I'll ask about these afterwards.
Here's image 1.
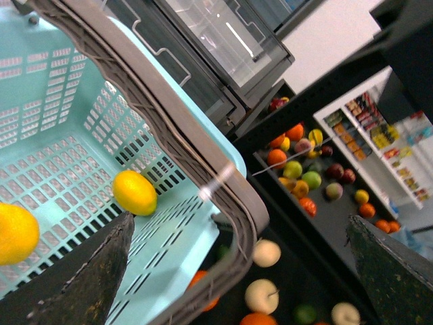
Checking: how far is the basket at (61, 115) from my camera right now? It's 40.9 cm away.
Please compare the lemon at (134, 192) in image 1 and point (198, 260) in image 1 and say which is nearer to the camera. Point (198, 260) in image 1.
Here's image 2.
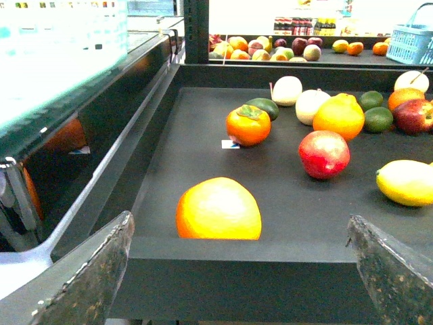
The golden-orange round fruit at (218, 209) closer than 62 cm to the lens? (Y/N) Y
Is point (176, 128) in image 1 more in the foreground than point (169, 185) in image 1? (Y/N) Y
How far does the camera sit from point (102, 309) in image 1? 8.1 cm, roughly.
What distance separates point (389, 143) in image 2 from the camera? Approximately 59.0 cm.
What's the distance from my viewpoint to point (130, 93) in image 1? It's about 15.4 cm away.
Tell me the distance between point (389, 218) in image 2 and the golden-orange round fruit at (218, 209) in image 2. That's roughly 26.4 cm.
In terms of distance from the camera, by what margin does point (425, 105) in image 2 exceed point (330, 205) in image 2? Around 20.2 cm deeper.
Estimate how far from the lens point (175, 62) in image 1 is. 85.9 cm, roughly.
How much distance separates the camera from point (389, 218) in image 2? Roughly 37.7 cm from the viewpoint.
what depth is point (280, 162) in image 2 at The camera is 51.6 cm from point (280, 162) in image 2.
